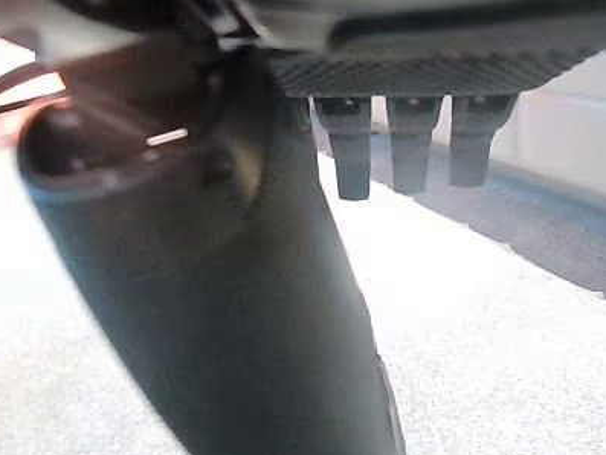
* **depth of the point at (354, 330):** 2.9 inches.
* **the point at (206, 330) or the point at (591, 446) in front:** The point at (206, 330).
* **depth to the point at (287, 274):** 2.5 inches.
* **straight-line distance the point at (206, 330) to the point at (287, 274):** 0.5 inches.
